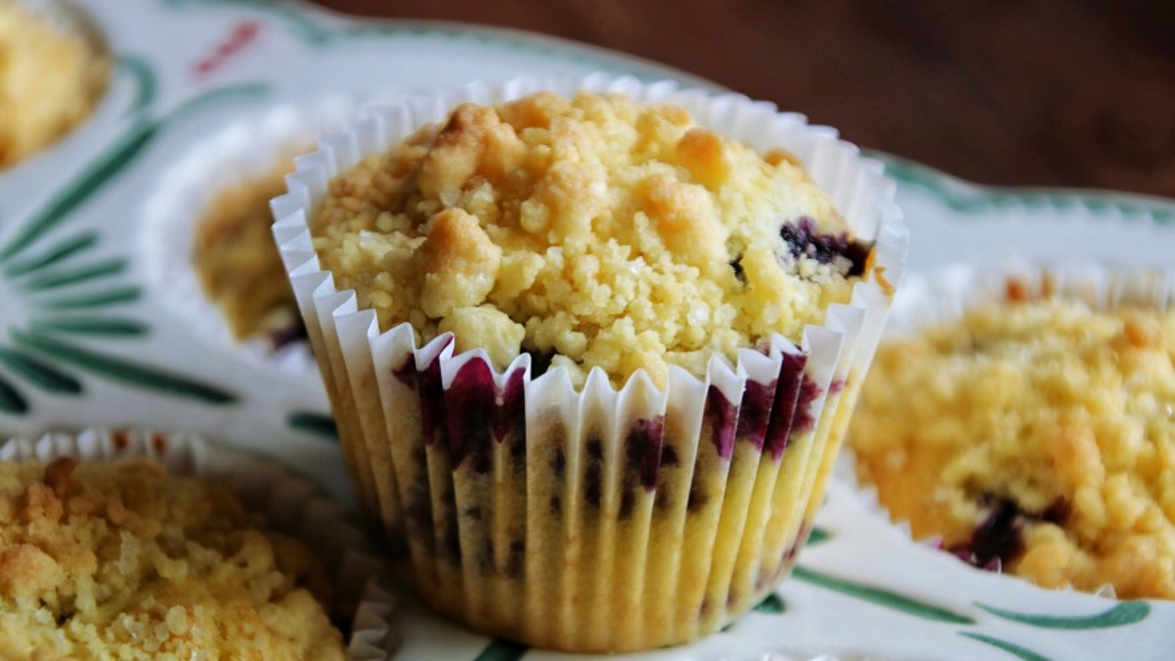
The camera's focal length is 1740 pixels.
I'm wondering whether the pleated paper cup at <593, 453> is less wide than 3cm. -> No
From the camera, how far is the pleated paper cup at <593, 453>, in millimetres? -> Its depth is about 194mm.
